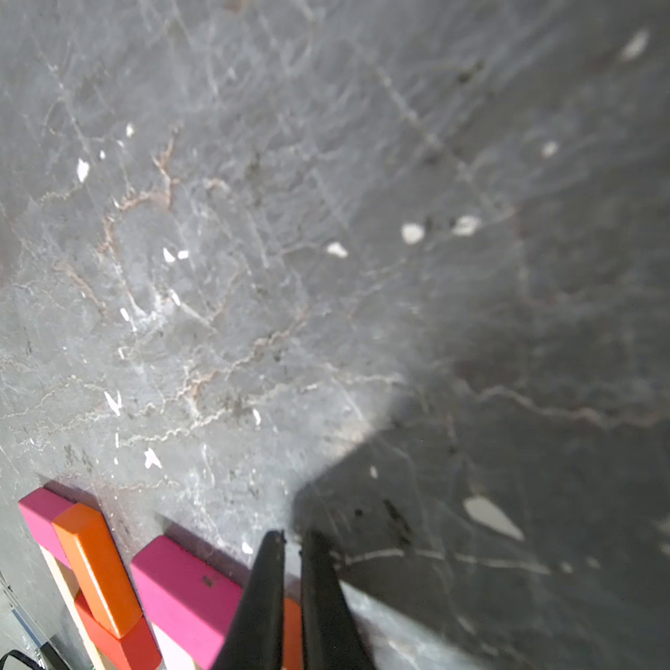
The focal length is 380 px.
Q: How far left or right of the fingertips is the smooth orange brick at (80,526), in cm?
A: left by 10.8 centimeters
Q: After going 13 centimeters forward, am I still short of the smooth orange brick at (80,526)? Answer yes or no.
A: no
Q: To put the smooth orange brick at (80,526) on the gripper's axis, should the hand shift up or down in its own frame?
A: down
